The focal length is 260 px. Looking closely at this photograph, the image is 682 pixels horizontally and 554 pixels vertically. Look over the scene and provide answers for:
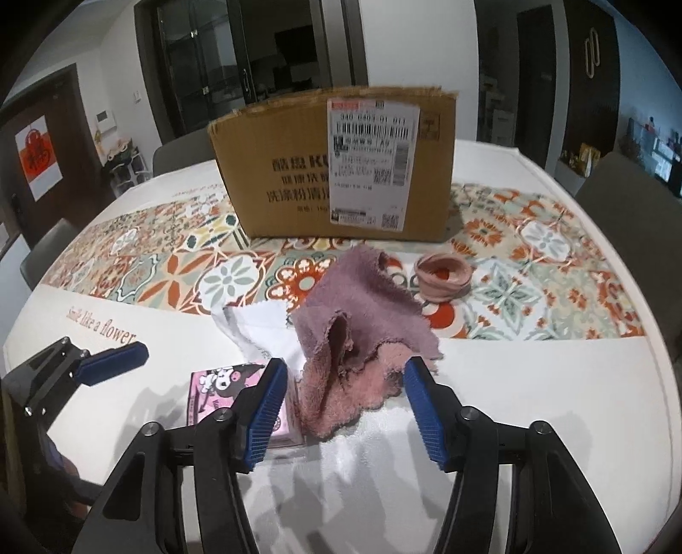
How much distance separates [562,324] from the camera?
0.170m

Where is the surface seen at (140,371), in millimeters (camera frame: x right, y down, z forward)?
(-191, 73, 183)

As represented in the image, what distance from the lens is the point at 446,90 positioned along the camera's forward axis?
3.181 ft

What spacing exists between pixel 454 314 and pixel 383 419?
9.9cm

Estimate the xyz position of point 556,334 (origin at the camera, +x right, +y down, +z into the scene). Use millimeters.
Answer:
(176, 34, 165)

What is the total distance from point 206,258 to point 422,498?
0.318 meters

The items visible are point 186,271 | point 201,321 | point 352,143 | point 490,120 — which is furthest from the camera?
point 490,120

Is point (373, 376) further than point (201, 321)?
No

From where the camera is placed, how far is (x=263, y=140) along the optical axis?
20.0cm

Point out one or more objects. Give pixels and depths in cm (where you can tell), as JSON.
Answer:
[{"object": "crumpled mauve-pink towel", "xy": [358, 333], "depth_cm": 16.9}, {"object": "open cardboard box", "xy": [333, 166], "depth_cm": 21.2}, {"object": "patterned tile runner", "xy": [149, 273], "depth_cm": 28.7}, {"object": "white cloth", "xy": [260, 328], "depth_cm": 20.3}, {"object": "pink rolled band", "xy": [443, 277]}, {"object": "table", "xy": [554, 405], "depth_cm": 12.8}]

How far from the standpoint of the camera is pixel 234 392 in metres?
0.139

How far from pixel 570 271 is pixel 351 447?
279 mm

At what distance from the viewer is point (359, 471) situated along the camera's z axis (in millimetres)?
126

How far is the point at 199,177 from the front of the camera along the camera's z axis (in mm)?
562

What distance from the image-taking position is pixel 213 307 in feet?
0.749

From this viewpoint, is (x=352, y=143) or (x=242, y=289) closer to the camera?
(x=352, y=143)

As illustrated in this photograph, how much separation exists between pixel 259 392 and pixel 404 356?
0.094 metres

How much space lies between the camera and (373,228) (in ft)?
0.839
